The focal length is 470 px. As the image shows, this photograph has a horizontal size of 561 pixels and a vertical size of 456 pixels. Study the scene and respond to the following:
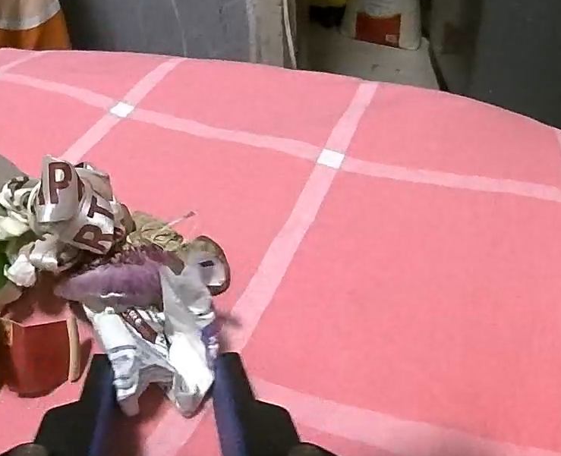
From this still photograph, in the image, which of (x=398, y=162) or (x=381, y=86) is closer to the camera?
(x=398, y=162)

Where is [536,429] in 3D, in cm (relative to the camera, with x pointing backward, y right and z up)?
(-9.7, 6.8, -4.7)

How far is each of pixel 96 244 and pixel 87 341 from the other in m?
0.030

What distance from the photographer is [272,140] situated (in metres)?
0.199

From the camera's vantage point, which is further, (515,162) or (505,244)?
(515,162)

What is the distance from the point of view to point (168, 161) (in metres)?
0.189

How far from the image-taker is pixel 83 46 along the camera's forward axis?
0.625 metres

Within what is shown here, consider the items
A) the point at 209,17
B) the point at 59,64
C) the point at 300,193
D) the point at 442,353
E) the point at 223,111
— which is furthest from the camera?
the point at 209,17

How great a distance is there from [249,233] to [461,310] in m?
0.076

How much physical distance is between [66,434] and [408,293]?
0.103 metres

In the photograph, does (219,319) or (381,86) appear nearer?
(219,319)

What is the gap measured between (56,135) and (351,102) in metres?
0.143

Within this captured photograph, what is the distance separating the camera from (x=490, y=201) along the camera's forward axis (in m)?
0.161

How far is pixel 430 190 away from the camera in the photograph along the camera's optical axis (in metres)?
0.171

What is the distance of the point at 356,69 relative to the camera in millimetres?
1276

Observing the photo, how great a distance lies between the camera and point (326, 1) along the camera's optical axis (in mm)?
1391

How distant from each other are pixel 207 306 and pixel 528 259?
0.340 feet

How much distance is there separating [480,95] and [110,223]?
983 millimetres

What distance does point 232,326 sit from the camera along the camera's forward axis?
13.5 centimetres

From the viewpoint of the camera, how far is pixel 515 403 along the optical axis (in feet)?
0.341

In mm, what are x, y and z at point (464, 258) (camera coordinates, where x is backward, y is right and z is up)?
(-144, 61, -9)

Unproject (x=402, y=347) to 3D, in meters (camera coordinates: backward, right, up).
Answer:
(-0.125, 0.035, -0.032)

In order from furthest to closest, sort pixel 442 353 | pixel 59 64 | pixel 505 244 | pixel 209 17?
pixel 209 17 → pixel 59 64 → pixel 505 244 → pixel 442 353
